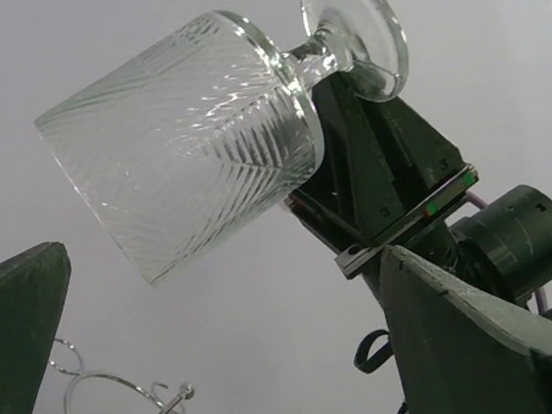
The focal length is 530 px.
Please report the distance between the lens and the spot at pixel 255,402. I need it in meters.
0.750 meters.
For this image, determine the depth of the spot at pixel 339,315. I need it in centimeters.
Close to 74.3 centimeters.
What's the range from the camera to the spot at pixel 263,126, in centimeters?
14.2 centimeters or so.
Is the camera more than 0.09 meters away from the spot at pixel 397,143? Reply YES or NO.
YES
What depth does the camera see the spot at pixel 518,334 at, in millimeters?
About 87 millimeters from the camera.
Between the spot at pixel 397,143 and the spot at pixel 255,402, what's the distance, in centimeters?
My estimate is 60.6 centimeters.
